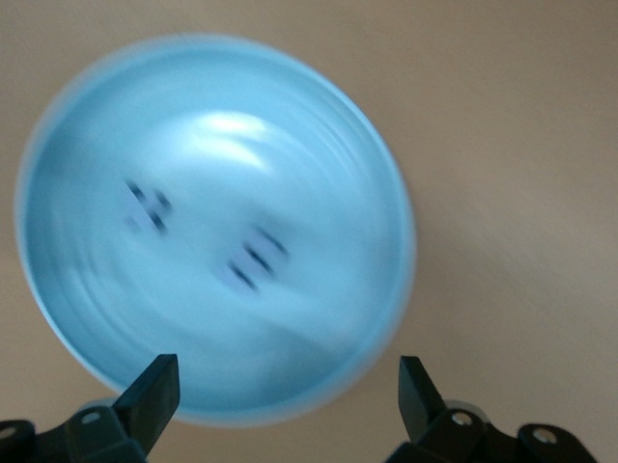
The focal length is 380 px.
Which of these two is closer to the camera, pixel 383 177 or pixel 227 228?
pixel 383 177

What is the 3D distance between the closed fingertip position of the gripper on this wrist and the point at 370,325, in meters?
0.059

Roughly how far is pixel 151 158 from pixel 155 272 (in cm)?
6.4

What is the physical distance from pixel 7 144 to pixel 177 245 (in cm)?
10.6

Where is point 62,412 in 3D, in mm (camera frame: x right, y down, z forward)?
(-161, 114, 239)

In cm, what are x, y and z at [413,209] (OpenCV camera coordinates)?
(5.7, -1.4, 20.8)

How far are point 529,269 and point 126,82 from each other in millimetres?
238

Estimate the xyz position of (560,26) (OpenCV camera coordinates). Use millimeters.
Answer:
(126, -106, 188)

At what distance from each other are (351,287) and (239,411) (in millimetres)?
96

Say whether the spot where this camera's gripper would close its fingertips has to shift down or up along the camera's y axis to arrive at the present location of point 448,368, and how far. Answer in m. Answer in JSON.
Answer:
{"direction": "down", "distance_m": 0.021}

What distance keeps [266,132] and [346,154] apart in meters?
0.043

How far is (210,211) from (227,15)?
100 millimetres

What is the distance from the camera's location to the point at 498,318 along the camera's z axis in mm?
224

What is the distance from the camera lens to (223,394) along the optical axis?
218 millimetres

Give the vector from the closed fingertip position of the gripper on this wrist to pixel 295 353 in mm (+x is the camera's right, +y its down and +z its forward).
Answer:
(1, 6, 53)

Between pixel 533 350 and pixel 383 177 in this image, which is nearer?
pixel 383 177

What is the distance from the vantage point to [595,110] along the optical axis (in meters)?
0.197

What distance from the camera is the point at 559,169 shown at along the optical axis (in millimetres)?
204

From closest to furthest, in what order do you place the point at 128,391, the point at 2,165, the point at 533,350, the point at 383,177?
the point at 128,391 → the point at 383,177 → the point at 2,165 → the point at 533,350

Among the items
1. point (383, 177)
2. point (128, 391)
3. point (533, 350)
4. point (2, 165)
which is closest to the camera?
point (128, 391)

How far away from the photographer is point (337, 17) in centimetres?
18.7

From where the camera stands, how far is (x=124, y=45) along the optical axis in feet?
0.626

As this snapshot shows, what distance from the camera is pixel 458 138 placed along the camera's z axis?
0.200 m

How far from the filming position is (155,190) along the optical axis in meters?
0.201

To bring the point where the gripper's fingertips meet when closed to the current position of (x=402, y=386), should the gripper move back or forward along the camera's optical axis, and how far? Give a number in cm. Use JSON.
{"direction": "back", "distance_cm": 2.0}

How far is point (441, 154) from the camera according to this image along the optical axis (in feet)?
0.663
